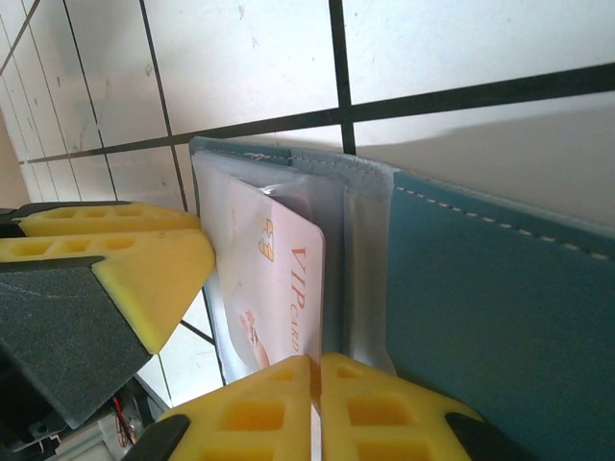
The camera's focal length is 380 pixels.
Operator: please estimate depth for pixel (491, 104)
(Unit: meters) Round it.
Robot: 0.07 meters
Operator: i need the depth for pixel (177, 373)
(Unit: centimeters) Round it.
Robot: 25 centimeters
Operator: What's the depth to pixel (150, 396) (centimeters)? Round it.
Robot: 34 centimeters
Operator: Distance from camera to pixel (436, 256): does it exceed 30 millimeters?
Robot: yes
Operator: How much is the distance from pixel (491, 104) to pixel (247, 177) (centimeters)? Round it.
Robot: 7 centimeters
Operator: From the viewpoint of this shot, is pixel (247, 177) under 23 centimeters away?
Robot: yes
